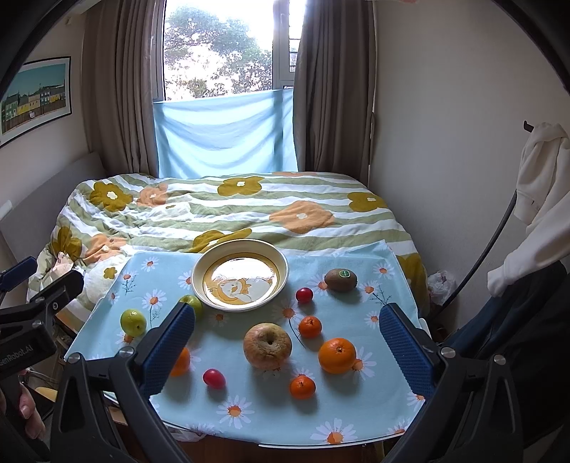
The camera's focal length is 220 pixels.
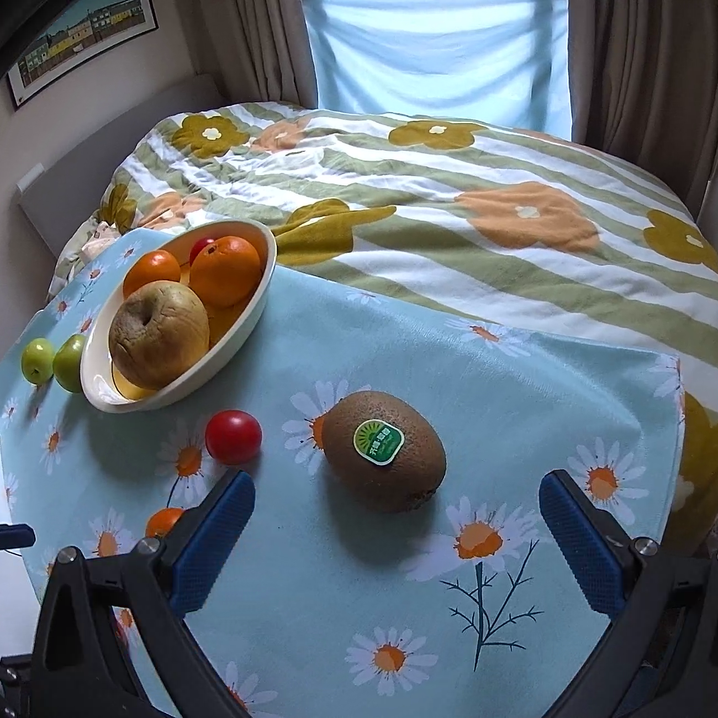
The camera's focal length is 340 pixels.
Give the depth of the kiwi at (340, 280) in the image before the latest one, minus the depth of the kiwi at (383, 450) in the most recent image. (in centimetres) 27.4
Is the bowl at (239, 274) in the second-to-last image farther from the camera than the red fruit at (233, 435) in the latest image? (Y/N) Y
